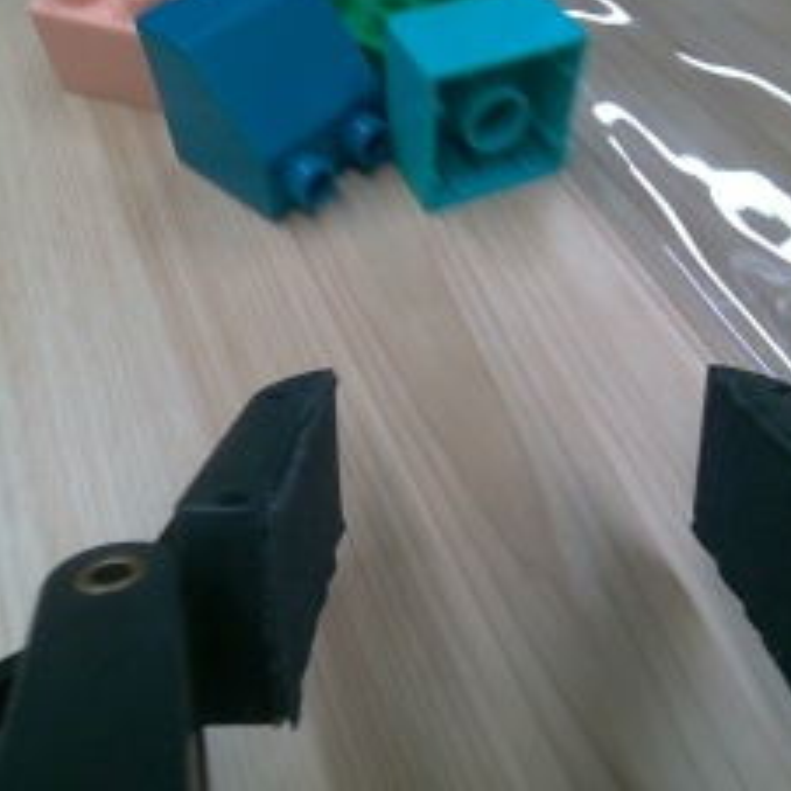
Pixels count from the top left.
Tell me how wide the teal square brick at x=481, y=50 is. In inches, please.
About 1.4 inches.

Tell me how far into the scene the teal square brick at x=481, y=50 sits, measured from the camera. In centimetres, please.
Maybe 13.0 centimetres.

